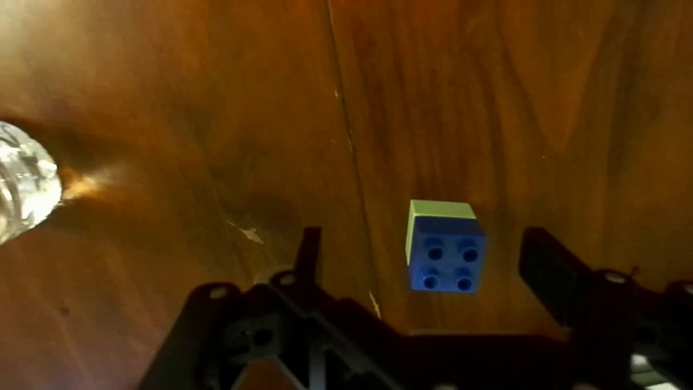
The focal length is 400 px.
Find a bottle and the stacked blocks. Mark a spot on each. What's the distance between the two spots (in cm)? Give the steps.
Bottle: at (27, 184), depth ≈ 20.3 cm
Stacked blocks: at (447, 262), depth ≈ 19.0 cm
Difference in the image plane ≈ 21.5 cm
Depth difference = 20.3 - 19.0 = 1.3 cm
Total distance = sqrt(difference in the image plane^2 + depth difference^2) = sqrt(21.5^2 + 1.3^2) = 21.5 cm
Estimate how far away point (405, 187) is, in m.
0.217
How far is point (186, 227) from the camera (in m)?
0.235
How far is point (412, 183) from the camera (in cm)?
21.6
